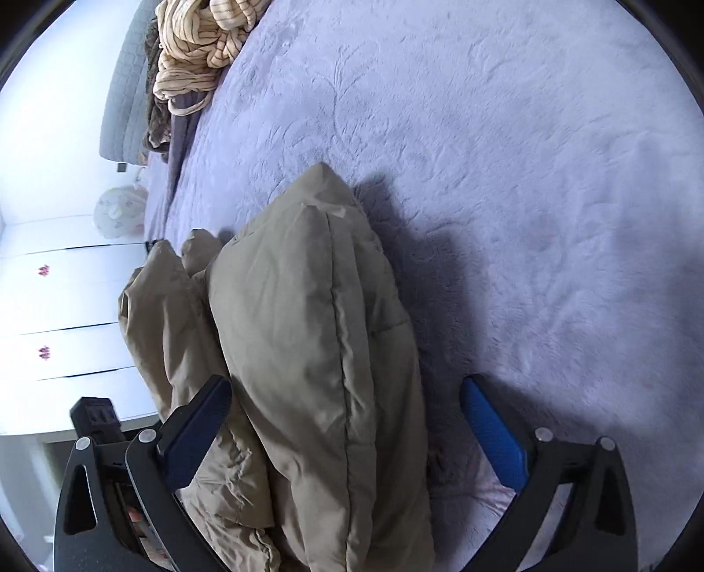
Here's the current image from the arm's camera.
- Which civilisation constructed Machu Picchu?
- Machu Picchu was constructed by the Inca civilisation.
- how much further is point column 335, row 137 than point column 470, row 198 from the cam
Answer in a sentence.
- In this image, point column 335, row 137 is behind point column 470, row 198 by roughly 5.1 centimeters.
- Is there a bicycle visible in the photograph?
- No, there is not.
- Say whether the jacket at column 307, row 360 is located less than 7 centimeters from the camera that shot this. Answer yes or no.
- no
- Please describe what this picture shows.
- A gripper with blue-padded jaws is positioned around a bulky olive-brown padded garment lying on a pale lavender, fabric-covered surface, with white furniture in the background.
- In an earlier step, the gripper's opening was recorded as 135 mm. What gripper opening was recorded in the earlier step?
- 135 mm
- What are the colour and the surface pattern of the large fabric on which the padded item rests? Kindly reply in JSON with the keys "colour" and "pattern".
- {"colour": "pale lavender", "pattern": "embossed swirling, leafy design"}
- From the camera, how far is point column 515, row 365? Answer in a sentence.
- From the viewpoint of this photo, point column 515, row 365 is 8.8 centimeters away.
- For my depth test, please say which of point column 357, row 187 and point column 507, row 350 is the farther object. Answer in a sentence.
- Comparing point column 357, row 187 with point column 507, row 350, the object at greater depth is point column 357, row 187.
